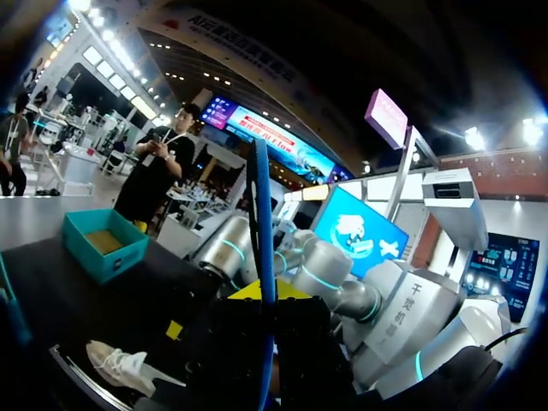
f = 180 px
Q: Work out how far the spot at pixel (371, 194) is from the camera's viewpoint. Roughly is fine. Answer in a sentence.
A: It's roughly 3.6 m from the lens.
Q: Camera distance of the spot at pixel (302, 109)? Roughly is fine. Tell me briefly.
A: About 4.8 m from the camera.
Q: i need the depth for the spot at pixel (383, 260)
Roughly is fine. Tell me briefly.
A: Depth: 1.6 m.
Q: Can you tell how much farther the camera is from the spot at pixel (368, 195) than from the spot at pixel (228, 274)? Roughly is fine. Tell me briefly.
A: By about 3.3 m.
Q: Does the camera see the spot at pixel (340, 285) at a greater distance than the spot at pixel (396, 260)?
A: no
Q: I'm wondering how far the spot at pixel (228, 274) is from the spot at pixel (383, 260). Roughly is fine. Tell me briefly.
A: Best guess: 1.7 m.
